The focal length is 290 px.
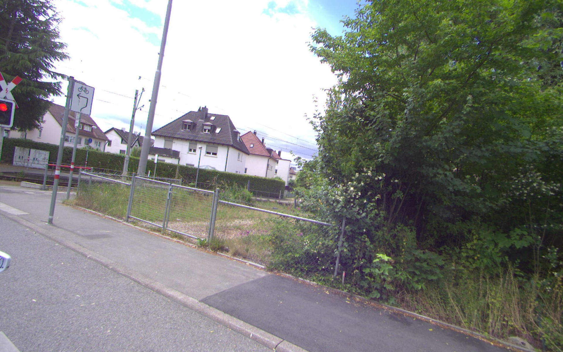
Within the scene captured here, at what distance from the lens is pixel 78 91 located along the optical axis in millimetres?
6295

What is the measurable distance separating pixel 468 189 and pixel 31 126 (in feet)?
96.5

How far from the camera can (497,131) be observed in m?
5.15

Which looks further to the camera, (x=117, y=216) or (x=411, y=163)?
(x=117, y=216)

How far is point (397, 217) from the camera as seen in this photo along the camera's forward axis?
4.89m

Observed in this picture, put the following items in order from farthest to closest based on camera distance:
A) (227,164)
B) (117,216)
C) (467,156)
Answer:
(227,164) > (117,216) > (467,156)

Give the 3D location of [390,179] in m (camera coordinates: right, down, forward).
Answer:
(1.77, -0.07, 4.76)

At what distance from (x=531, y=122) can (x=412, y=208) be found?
218 cm

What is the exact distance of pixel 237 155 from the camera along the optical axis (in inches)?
1751

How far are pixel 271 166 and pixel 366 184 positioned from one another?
56128mm

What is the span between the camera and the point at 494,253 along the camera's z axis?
4.21 m

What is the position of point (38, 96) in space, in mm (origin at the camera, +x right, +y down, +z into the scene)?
(-17225, -5883, 20379)

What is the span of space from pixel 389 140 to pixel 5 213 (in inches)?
337

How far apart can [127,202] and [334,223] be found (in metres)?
7.02

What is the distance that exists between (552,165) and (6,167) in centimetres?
2880

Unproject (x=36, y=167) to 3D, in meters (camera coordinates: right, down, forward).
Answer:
(-18.78, -1.21, 22.03)

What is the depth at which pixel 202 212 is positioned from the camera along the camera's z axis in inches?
405

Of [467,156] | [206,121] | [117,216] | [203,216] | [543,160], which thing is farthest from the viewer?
[206,121]

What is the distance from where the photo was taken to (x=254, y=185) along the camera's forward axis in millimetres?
33452

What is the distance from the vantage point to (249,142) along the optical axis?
56.9 meters

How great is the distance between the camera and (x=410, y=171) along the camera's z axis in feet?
14.6

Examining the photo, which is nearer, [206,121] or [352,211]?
[352,211]
